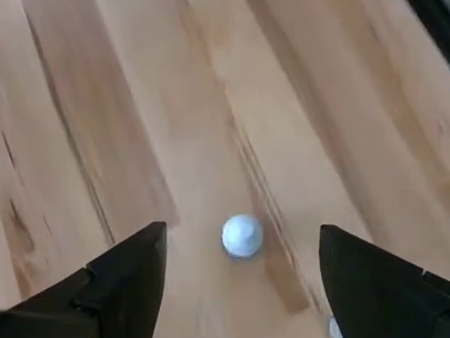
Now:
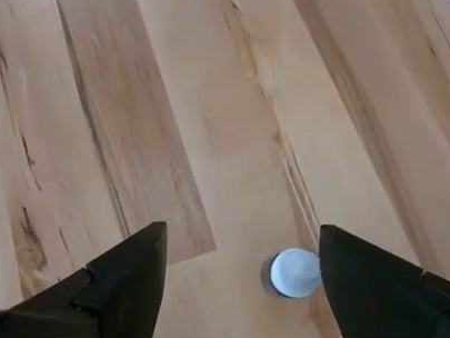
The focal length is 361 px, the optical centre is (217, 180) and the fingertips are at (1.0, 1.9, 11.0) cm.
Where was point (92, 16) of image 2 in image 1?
[59, 25]
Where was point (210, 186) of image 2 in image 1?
[173, 168]
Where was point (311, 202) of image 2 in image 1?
[264, 176]
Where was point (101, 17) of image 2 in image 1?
[67, 24]
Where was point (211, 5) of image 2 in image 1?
[167, 3]
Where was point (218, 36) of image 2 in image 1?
[173, 31]
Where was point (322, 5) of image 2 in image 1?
out of view
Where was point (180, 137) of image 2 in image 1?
[144, 126]
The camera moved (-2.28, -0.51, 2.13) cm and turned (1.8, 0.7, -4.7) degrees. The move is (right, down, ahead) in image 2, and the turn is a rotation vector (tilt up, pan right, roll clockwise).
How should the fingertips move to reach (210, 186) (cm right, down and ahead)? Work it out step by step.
In image 1: (173, 168)
Lens distortion: small
Corrected for the turn = (173, 168) rotated by (-1.8, -0.7, 4.7) degrees = (169, 176)
Disparity in x = 169 - 210 = -41 px
Pixels from centre = 169 - 217 = -48 px
Depth = (focal length · move right - pixels from centre · move ahead) / disparity = (361 · (-2.28) - (-48) · 2.13) / (-41) = (-823.08 - (-102.24)) / (-41) = -720.84 / (-41) = 17.6 cm
Right of the camera = (x - centre x) · depth / focal length = (210 - 217) · 17.6 / 361 = -0.3 cm
Down from the camera = (y - centre y) · depth / focal length = (186 - 180) · 17.6 / 361 = 0.3 cm
Offset = (right, down, depth) - fingertips = (-0.3, 0.3, 17.6) - (1.0, 1.9, 11.0) = (-1.3, -1.6, 6.6) cm
If I closed now, would that point be between the fingertips? no
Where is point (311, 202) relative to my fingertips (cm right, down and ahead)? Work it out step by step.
In image 1: (264, 176)
Lens distortion: small
Corrected for the turn = (264, 176) rotated by (-1.8, -0.7, 4.7) degrees = (259, 191)
Disparity in x = 259 - 311 = -52 px
Pixels from centre = 259 - 217 = 42 px
Depth = (focal length · move right - pixels from centre · move ahead) / disparity = (361 · (-2.28) - 42 · 2.13) / (-52) = (-823.08 - 89.46) / (-52) = -912.54 / (-52) = 17.5 cm
Right of the camera = (x - centre x) · depth / focal length = (311 - 217) · 17.5 / 361 = 4.6 cm
Down from the camera = (y - centre y) · depth / focal length = (202 - 180) · 17.5 / 361 = 1.1 cm
Offset = (right, down, depth) - fingertips = (4.6, 1.1, 17.5) - (1.0, 1.9, 11.0) = (3.6, -0.8, 6.5) cm
If I closed now, would that point be between the fingertips? no
